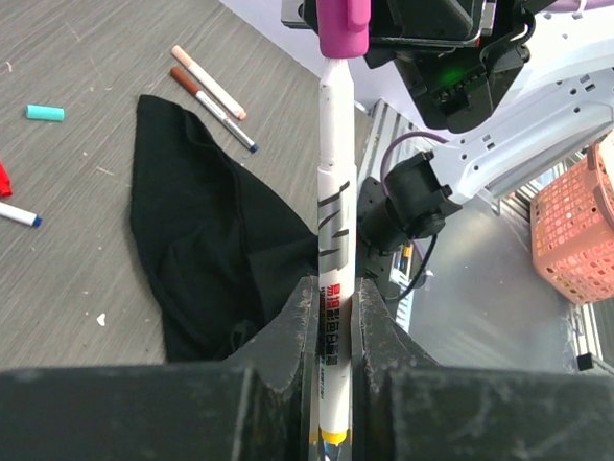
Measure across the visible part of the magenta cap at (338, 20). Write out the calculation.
Real size ≈ 1.1 cm
Edges: (317, 20), (369, 20)
Size in the image = 369 − 317 = 52 px
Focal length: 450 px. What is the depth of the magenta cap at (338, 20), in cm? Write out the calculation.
Distance = focal length × real size / size in the image = 450 × 1.1 / 52 = 9.5 cm
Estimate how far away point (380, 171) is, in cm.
69.7
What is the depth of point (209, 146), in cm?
49.5
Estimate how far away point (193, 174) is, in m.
0.490
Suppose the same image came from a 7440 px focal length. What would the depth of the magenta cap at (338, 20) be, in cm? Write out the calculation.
Distance = focal length × real size / size in the image = 7440 × 1.1 / 52 = 157.4 cm
